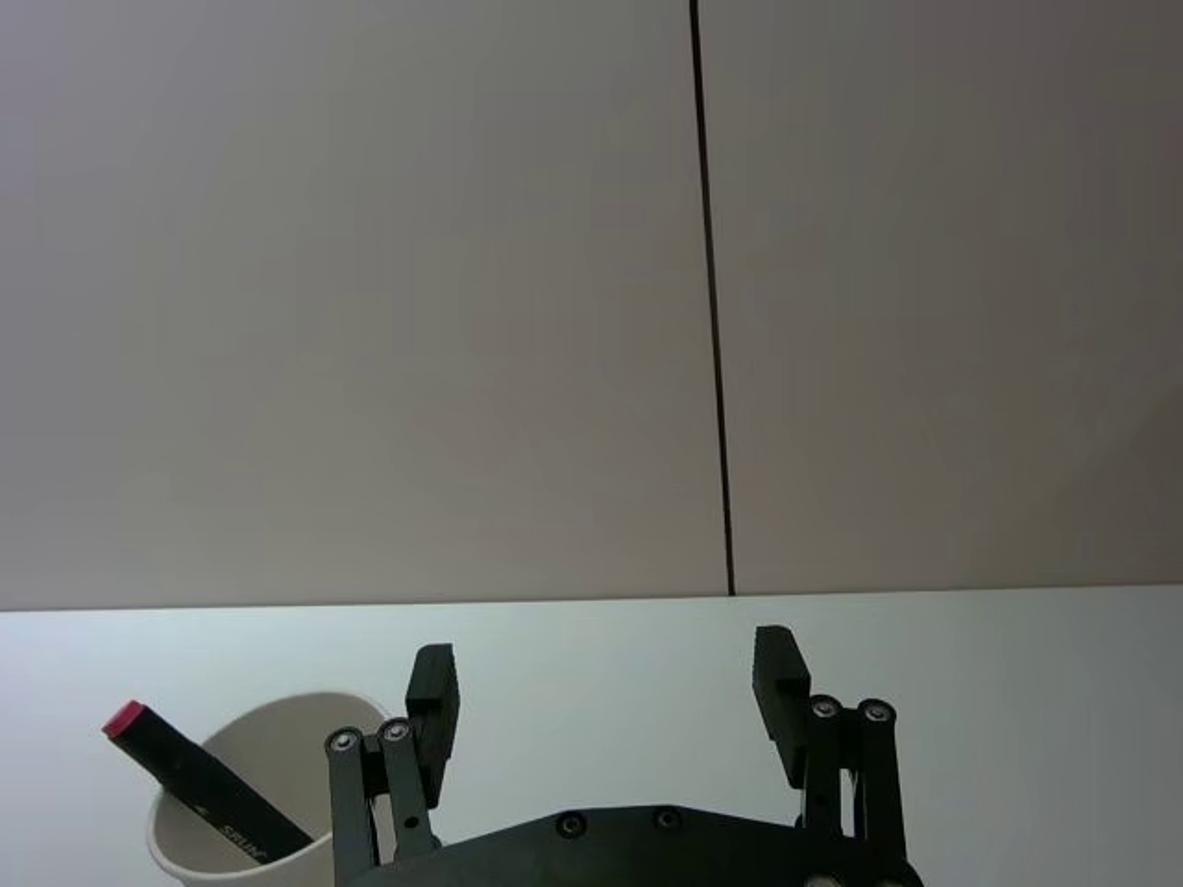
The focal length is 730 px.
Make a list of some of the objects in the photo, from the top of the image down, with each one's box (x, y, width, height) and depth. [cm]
- white cup: [148, 691, 236, 196], 30.6 cm
- black marker: [104, 700, 208, 165], 26.2 cm

